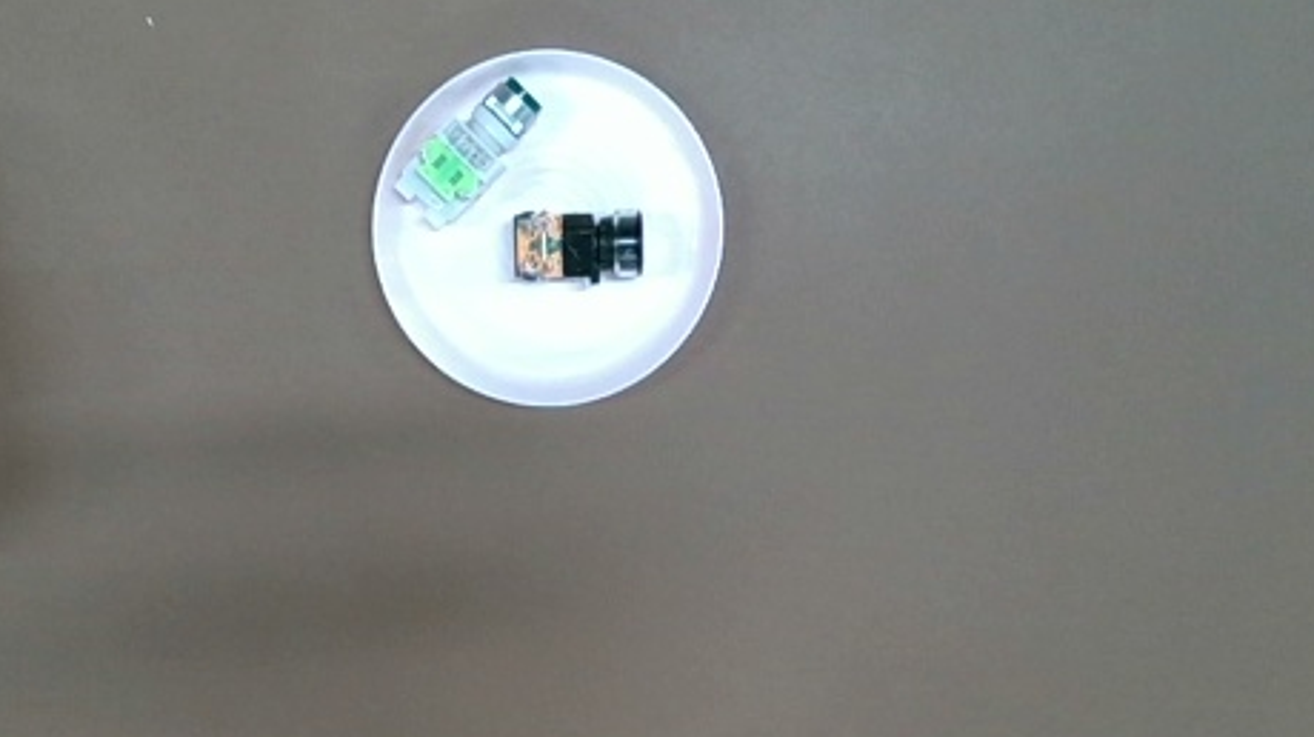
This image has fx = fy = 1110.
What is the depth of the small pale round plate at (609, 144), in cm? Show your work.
True span ≈ 18.5 cm
Edge pixels: (547, 49), (547, 404)
Apparent span = 404 - 49 = 355 px
Distance = focal length × true span / apparent span = 1110 × 18.5 / 355 = 57.8 cm
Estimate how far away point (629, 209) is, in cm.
59.2
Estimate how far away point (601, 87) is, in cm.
57.8
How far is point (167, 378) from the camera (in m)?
0.622
